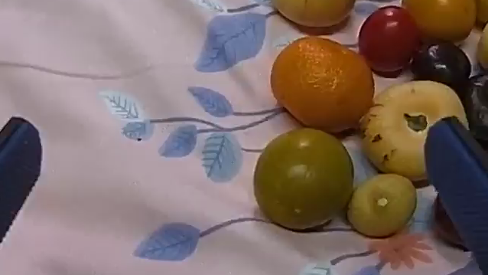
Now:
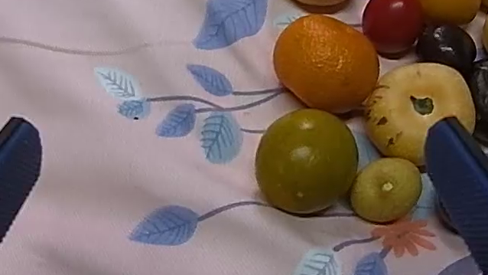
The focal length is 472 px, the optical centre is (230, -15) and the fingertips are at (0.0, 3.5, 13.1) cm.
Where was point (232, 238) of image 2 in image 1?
[232, 253]
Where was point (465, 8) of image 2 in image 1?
[459, 25]
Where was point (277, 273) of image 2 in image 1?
out of view
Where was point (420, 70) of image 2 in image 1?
[414, 87]
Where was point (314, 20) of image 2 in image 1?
[311, 41]
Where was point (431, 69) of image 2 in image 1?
[425, 86]
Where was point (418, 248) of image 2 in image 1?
[414, 261]
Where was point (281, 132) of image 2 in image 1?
[279, 151]
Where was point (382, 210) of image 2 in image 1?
[378, 224]
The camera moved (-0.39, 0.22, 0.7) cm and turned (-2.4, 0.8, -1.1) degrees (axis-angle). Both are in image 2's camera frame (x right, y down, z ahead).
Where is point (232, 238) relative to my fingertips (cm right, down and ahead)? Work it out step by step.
Same point in image 1: (232, 253)
Lens distortion: large, but it has little effect on this depth
With the camera's turn undone = (232, 253) rotated by (2.4, -0.8, 1.1) degrees = (221, 227)
Disparity in x = 221 - 232 = -11 px
Pixels from centre = 221 - 230 = -9 px
Depth = (focal length * move right - pixels from centre * move ahead) / disparity = (472 * (-0.39) - (-9) * 0.7) / (-11) = (-184.08 - (-6.3)) / (-11) = -177.78 / (-11) = 16.2 cm
Right of the camera: about 0.1 cm
Down from the camera: about 9.7 cm
Offset = (right, down, depth) - fingertips = (0.1, 9.7, 16.2) - (0.0, 3.5, 13.1) = (0.1, 6.2, 3.1) cm
Is that point where the fingertips would close? no
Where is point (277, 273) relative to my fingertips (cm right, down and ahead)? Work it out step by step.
Same point in image 1: out of view, so can't triangulate
Estimated depth: about 14.0 cm
Right of the camera: about 1.6 cm
Down from the camera: about 9.9 cm
Offset = (right, down, depth) - fingertips = (1.6, 9.9, 14.0) - (0.0, 3.5, 13.1) = (1.6, 6.4, 0.9) cm
Is that point where the fingertips would close? no
